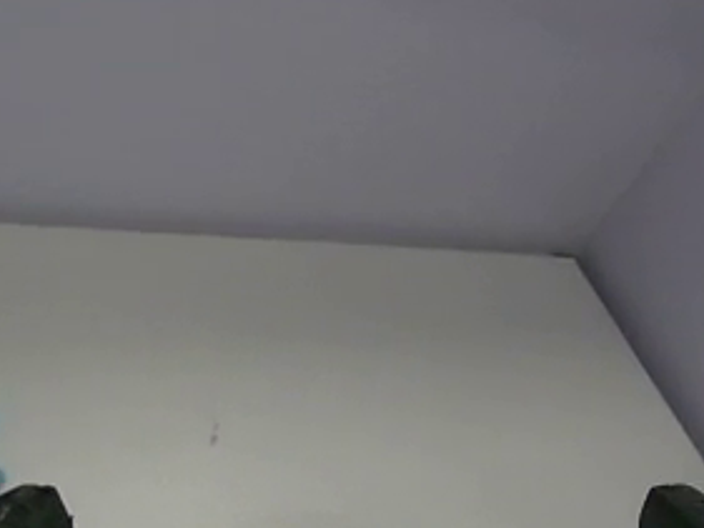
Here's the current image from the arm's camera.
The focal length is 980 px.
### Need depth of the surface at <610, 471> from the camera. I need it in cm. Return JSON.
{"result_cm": 77.3}

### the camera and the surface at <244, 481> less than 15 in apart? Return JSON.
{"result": false}

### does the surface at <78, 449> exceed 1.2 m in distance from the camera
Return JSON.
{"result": false}

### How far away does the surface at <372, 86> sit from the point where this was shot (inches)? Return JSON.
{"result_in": 29.1}

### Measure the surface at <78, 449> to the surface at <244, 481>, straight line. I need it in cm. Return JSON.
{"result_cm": 10.3}

